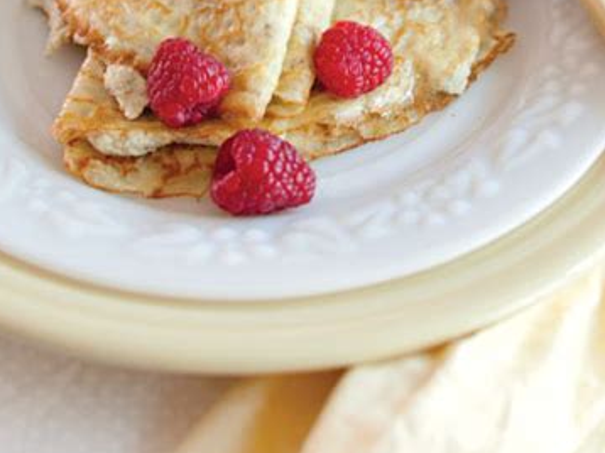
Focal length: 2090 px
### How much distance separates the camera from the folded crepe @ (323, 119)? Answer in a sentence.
It's about 55 cm away.

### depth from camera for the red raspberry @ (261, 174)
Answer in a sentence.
The red raspberry @ (261, 174) sits about 51 cm away.

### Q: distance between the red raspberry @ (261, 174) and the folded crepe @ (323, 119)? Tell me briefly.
Just about 4 cm.

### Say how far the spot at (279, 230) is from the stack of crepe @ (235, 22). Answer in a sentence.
I get 7 cm.

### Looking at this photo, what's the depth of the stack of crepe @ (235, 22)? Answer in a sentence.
It's 56 cm away.

